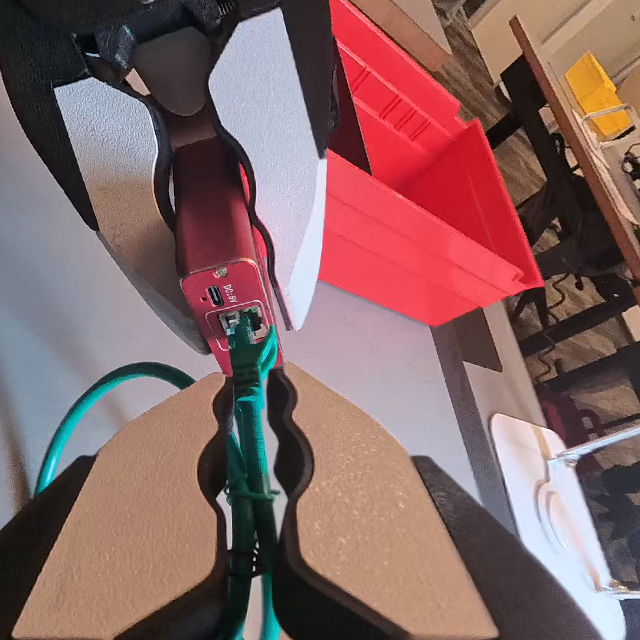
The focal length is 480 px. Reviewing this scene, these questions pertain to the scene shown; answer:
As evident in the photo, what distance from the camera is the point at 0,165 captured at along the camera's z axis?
260 mm

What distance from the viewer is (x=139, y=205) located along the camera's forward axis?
0.15 m

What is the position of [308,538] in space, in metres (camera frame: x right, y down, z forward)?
(-0.002, 0.036, 0.072)

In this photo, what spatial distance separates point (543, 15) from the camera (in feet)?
17.25

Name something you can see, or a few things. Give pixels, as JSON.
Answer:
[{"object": "cord", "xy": [248, 431]}]

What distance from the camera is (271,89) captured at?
15.5 centimetres

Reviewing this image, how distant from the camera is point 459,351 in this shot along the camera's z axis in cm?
53.7

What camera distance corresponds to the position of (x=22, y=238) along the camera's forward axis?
24.5cm

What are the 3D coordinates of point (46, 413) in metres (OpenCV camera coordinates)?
(-0.131, 0.045, 0.206)

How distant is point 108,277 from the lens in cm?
27.0

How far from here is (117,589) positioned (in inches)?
2.34
